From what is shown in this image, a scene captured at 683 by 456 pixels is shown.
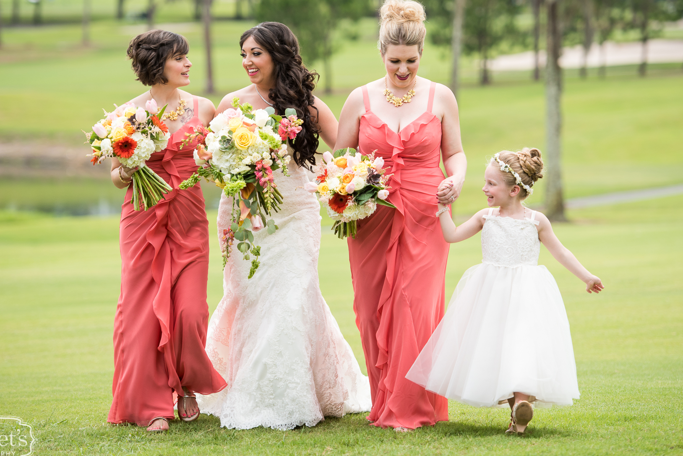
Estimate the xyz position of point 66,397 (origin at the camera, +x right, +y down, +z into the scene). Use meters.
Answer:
(-2.31, 1.43, 13.05)

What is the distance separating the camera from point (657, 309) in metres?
20.7

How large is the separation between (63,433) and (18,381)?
15.8 feet

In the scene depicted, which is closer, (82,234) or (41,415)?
(41,415)

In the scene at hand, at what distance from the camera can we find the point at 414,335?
10443mm

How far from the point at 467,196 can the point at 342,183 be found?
4515cm

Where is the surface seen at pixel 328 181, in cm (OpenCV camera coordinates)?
(-9, -30, 1002)

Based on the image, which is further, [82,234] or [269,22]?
[82,234]

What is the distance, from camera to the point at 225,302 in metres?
11.5

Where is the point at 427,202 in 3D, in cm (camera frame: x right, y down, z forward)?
(59, -17, 1068)

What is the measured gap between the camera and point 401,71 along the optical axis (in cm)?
1071

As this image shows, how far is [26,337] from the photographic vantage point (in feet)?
63.6

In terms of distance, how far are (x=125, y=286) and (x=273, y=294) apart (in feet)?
3.41

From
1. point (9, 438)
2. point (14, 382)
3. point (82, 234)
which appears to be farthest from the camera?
point (82, 234)

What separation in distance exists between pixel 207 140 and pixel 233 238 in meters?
0.76

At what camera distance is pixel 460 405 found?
39.8 feet

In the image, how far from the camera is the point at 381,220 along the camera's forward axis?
10.9 m

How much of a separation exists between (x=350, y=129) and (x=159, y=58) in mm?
1455

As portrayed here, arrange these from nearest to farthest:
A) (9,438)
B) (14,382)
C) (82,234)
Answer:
(9,438), (14,382), (82,234)

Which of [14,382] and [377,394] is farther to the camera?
[14,382]

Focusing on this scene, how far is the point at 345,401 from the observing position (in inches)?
443

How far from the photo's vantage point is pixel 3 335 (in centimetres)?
1970

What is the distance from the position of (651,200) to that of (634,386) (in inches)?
1532
